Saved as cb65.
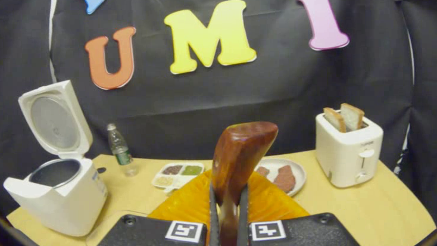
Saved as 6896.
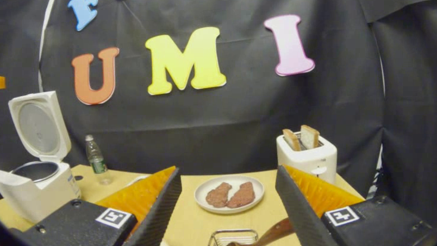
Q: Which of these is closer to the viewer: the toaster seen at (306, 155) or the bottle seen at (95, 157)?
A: the toaster
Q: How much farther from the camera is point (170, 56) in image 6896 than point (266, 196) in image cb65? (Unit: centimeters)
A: 67.0 cm
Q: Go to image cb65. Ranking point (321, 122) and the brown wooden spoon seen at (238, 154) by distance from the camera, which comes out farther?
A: point (321, 122)
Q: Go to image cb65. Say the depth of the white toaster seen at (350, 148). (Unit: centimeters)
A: ~32.8 cm
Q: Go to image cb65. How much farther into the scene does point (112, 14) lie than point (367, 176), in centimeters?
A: ~32.2 cm
